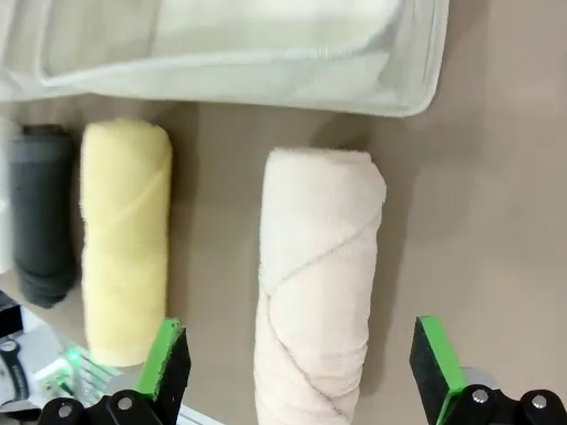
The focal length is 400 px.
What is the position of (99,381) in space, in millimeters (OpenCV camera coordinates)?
(-374, 332, 698)

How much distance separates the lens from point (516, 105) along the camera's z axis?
0.225 m

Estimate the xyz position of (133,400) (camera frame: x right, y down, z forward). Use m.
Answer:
(-0.043, 0.052, 0.099)

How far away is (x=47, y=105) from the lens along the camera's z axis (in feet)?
1.469

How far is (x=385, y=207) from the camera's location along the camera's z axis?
0.894ft

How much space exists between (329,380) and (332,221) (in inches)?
4.21

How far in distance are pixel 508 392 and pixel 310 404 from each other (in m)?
0.150

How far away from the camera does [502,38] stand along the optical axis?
0.728 ft

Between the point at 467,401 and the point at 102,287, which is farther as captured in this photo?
the point at 102,287

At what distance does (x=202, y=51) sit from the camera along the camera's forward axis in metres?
0.325

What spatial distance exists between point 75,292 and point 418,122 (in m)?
0.435

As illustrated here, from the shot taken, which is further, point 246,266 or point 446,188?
point 246,266

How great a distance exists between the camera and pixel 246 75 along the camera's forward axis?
0.191 m

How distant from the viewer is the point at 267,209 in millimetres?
238

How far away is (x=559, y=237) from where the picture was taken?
22.1 cm

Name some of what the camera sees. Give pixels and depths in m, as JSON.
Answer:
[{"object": "pink towel", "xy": [318, 298], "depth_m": 0.227}]

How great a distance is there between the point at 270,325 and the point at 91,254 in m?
0.170

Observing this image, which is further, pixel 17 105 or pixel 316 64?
pixel 17 105
